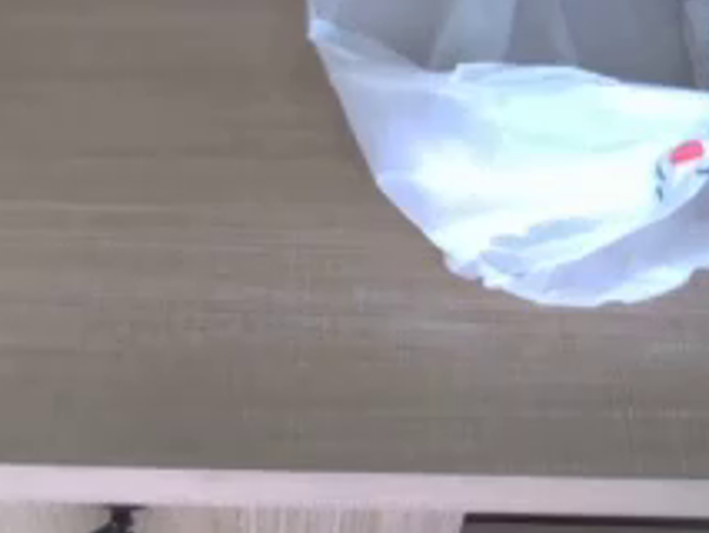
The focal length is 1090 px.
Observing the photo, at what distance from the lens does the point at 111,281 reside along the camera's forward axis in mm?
461

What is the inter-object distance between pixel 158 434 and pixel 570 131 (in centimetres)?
19.2

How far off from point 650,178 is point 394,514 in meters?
0.173

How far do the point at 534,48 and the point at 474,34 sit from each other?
3.8cm

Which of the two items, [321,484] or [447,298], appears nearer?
[321,484]

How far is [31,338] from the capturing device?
0.439m

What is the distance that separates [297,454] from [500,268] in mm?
111

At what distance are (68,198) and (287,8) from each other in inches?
6.62

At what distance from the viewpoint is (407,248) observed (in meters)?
0.484

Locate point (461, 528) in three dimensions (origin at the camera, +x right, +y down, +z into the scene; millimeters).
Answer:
(48, 118, 484)

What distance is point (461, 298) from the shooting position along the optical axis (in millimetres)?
467

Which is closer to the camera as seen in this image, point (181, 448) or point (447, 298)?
point (181, 448)

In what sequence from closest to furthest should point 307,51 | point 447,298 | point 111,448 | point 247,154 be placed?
point 111,448
point 447,298
point 247,154
point 307,51

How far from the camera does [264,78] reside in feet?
1.798

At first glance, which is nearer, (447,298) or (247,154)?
(447,298)

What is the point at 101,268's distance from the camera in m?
0.465

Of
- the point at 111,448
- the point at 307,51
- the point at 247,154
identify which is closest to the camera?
the point at 111,448

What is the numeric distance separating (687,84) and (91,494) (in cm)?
34.2

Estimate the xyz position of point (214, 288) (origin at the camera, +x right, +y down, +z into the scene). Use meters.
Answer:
(-0.059, 0.010, 0.462)

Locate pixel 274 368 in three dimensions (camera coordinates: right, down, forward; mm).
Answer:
(-31, 42, 438)

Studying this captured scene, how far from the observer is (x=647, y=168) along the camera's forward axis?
0.431 metres

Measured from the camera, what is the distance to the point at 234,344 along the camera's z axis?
0.444 metres

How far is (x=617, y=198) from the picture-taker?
0.433m
